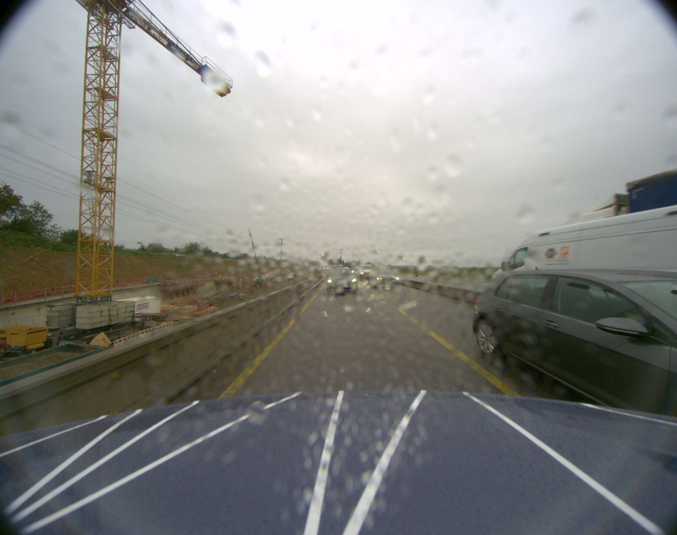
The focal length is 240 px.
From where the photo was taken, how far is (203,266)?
2848 inches

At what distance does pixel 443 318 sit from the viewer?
7.39 m

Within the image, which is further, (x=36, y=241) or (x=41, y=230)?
(x=41, y=230)

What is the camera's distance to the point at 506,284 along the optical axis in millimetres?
3778

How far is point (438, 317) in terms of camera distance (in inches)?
298

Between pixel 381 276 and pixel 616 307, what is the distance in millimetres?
14470

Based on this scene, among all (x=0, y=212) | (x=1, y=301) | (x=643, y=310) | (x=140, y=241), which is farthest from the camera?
(x=140, y=241)

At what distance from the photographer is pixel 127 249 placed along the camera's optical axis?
57187 millimetres

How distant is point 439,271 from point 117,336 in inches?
1951

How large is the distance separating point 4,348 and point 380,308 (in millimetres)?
22120

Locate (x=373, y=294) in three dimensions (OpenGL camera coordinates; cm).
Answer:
(209, -156, -1422)

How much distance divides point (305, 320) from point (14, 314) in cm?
3674

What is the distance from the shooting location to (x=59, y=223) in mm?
50346

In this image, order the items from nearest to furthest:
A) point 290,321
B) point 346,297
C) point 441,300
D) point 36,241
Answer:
1. point 290,321
2. point 441,300
3. point 346,297
4. point 36,241

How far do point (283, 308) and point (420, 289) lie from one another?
34.3 feet

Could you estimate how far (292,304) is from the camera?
32.2 feet

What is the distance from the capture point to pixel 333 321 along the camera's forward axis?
7.52m

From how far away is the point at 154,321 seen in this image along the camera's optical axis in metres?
27.8

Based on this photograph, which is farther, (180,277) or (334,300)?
(180,277)

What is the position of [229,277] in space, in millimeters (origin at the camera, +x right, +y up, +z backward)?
(-31989, -2887, -71778)

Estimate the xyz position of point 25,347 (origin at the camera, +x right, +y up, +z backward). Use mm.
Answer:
(-22407, -5724, -17662)

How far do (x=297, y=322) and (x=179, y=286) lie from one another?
49.0 m
